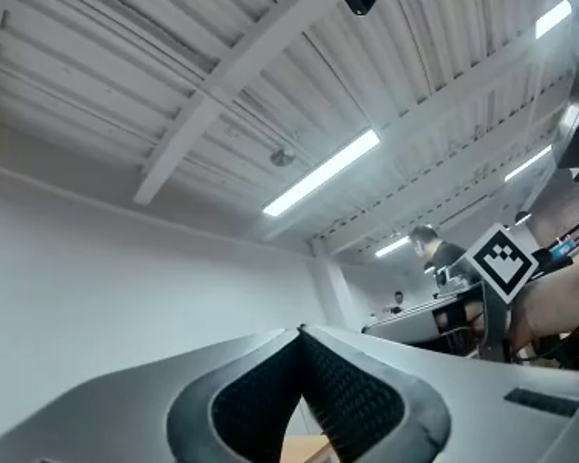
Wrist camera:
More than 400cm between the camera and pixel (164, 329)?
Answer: nope
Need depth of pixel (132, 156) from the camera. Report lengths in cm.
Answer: About 163.8cm from the camera.
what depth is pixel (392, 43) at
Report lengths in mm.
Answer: Its depth is about 1285mm.
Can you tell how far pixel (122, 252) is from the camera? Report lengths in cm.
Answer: 164.2cm.
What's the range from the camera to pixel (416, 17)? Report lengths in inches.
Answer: Its depth is about 43.4in.
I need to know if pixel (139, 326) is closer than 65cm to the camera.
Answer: nope
